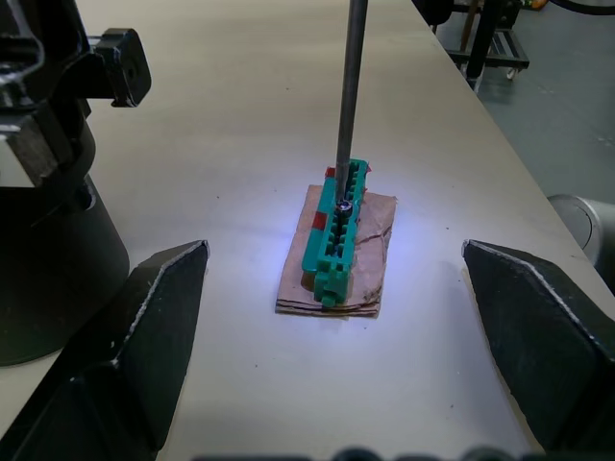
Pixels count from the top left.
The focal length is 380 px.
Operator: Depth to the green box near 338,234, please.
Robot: Approx. 10.1 cm
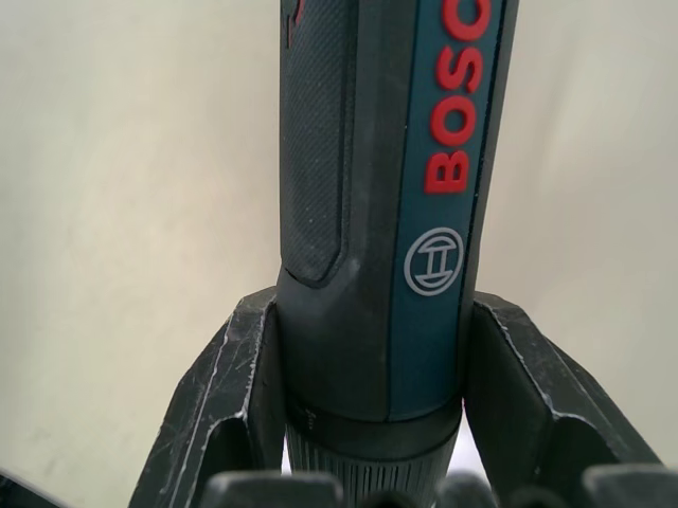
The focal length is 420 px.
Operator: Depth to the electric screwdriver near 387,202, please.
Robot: Approx. 6.0 cm
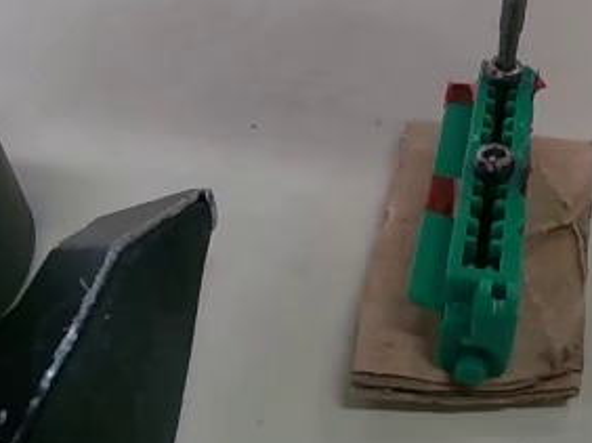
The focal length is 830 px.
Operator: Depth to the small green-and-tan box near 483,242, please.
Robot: Approx. 9.5 cm
